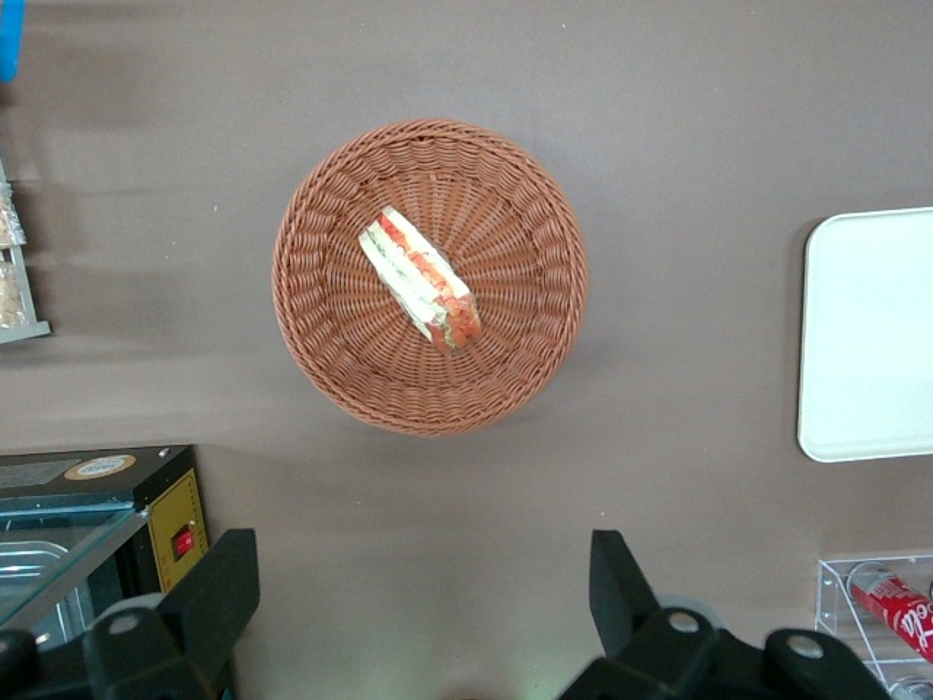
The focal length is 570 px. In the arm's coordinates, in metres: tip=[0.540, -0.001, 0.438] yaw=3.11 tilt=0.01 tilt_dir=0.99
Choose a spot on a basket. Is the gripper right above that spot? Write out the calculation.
Basket: pixel (327, 350)
Where the gripper would land: (457, 348)
Error right in the image ~ -0.131 m
Error up in the image ~ -0.011 m
Image right, in the arm's axes = (cos(yaw), sin(yaw)) = (cos(3.11), sin(3.11)) = (-1.000, 0.032)
Image up, in the arm's axes = (-sin(yaw), cos(yaw)) = (-0.032, -1.000)
Move = error right * image right + error up * image up = -0.131 * (-1.000, 0.032) + (-0.011) * (-0.032, -1.000) = (0.131, 0.007) m
Goal = tip + move = (0.540, -0.001) + (0.131, 0.007) = (0.671, 0.006) m
Distance to move = sqrt(0.131**2 + 0.007**2) = 0.131 m
Lined up (within 0.02 m)? 0.131 >= 0.02, so no
